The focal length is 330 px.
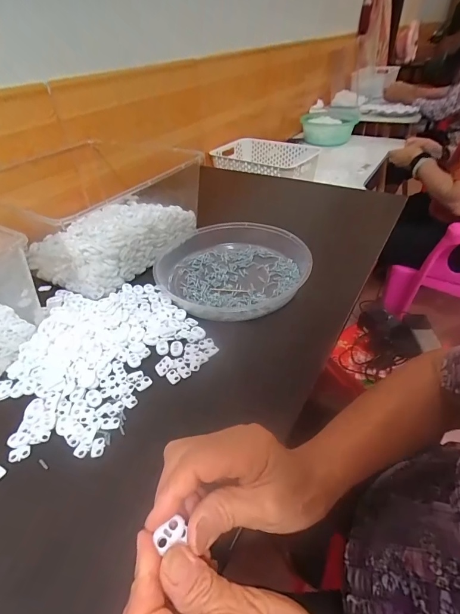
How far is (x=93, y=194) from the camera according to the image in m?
0.752

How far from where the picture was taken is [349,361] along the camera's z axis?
0.798 metres

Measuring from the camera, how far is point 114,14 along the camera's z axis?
1056mm

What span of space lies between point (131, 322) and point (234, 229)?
263mm

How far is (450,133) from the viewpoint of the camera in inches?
63.31

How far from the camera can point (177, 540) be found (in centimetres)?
19.7

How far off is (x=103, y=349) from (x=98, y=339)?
0.063 feet

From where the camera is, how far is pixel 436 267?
38.83 inches

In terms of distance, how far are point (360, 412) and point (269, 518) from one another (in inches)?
5.57

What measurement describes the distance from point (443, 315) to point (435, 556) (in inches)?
59.02

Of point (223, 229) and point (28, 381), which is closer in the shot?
point (28, 381)

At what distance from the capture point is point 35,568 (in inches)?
11.20

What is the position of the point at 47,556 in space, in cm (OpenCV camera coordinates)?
(-16.0, 21.9, 29.2)

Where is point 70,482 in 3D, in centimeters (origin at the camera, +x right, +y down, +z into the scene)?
(-15.5, 17.0, 32.3)

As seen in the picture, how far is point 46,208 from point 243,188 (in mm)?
529

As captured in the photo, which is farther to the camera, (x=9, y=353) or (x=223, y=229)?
(x=223, y=229)

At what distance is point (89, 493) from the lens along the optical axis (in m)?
0.326

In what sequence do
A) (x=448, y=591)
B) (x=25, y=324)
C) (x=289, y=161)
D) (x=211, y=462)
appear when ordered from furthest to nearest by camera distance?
(x=289, y=161), (x=25, y=324), (x=448, y=591), (x=211, y=462)

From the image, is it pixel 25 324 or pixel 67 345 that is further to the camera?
pixel 25 324

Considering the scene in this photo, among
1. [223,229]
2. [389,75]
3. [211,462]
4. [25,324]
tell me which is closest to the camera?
[211,462]

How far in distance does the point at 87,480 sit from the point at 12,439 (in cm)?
8.5

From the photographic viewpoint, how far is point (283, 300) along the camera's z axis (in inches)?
18.35

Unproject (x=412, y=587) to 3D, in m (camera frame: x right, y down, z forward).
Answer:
(0.145, 0.223, 0.264)
